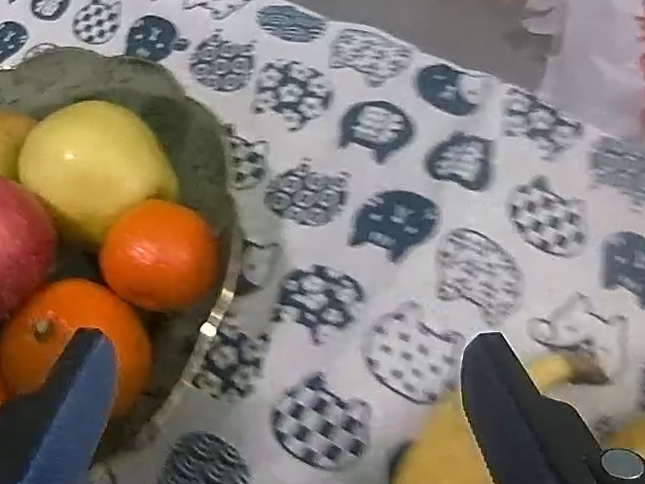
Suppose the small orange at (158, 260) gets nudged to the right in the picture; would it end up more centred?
yes
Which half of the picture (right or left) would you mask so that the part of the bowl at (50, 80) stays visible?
right
